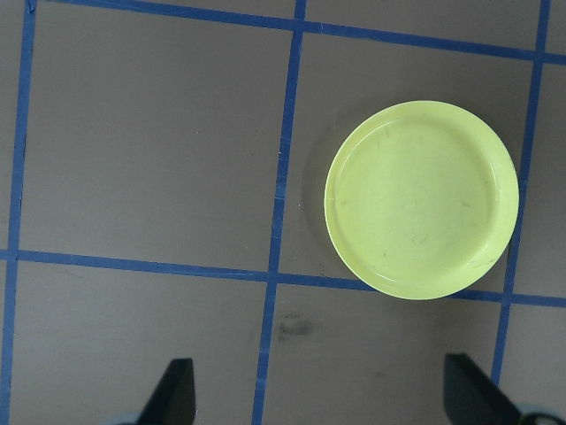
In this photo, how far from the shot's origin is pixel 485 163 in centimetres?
38.9

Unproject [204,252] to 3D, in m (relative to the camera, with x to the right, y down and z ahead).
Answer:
(-0.078, 0.039, 0.388)

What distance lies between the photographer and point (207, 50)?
373 millimetres

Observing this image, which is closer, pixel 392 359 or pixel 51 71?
pixel 51 71

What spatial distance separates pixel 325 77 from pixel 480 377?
0.31 meters

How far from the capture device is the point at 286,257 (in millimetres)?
393

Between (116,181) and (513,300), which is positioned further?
(513,300)

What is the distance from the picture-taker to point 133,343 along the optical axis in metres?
0.39

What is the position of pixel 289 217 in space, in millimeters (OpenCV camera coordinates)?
(3, 5, 390)

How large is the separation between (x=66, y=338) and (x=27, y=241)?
0.324ft

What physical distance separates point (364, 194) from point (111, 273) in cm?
25.0

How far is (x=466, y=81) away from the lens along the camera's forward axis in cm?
38.9

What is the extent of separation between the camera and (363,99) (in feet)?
1.26

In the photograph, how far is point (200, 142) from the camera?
380 millimetres

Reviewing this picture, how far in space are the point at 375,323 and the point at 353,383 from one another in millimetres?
65

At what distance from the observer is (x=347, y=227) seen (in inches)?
15.33

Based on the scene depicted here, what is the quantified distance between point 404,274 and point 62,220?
12.86 inches

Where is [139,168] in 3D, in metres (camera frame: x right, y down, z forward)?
(-0.136, -0.040, 0.378)

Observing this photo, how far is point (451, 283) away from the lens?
15.50 inches

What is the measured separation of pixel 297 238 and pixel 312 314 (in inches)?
3.01

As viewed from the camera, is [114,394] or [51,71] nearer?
[51,71]
